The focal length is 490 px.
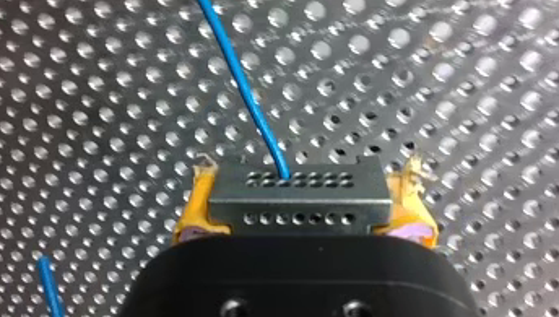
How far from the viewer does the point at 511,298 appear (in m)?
0.283

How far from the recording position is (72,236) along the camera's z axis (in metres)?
0.359

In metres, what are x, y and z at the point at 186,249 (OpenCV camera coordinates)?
(-0.016, 0.016, 0.086)

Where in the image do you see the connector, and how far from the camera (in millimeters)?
(301, 210), 114 millimeters

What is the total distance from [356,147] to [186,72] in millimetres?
107

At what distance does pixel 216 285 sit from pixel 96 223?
29.6cm

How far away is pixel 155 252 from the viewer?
1.131 feet

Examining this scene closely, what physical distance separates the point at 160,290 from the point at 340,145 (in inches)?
8.06

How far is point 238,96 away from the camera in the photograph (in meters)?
0.279

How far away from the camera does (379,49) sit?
24.7 cm

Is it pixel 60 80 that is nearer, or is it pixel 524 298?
pixel 524 298

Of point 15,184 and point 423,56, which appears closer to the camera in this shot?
point 423,56

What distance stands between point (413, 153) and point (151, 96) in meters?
0.157

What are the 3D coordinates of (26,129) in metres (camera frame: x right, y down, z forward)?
(-0.167, -0.019, 0.330)

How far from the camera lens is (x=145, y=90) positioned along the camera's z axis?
296 mm

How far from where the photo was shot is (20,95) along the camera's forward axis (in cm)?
32.5

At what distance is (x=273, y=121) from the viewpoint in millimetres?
279

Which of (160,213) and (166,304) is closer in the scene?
(166,304)
